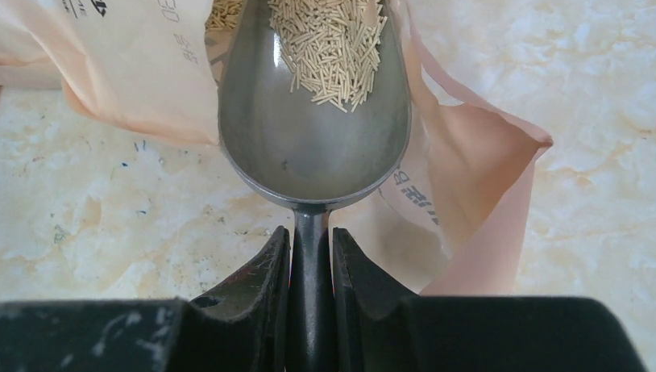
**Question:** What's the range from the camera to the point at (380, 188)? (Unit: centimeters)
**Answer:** That's 21.2 cm.

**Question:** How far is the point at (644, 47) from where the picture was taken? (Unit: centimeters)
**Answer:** 21.2 cm from the camera.

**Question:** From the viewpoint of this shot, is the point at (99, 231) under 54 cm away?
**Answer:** yes

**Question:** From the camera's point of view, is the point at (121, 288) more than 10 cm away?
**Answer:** yes

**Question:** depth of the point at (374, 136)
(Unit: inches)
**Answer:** 5.8 in.

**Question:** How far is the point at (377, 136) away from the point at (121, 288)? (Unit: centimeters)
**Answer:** About 18.8 cm, straight-line.

